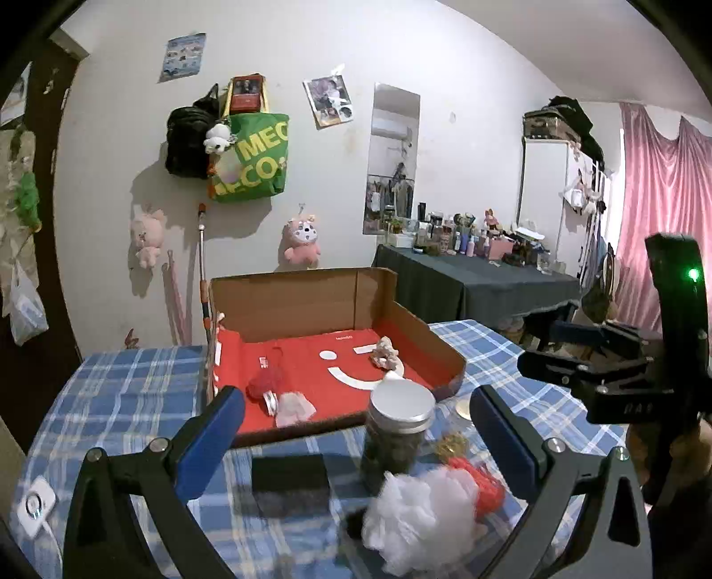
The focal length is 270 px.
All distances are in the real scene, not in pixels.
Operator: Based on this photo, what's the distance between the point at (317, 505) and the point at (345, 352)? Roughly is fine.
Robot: approx 33cm
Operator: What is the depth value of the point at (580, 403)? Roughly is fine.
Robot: I'd estimate 36cm.
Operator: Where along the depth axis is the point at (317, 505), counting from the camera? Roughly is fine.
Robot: About 21cm.
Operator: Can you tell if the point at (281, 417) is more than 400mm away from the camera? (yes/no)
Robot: No.
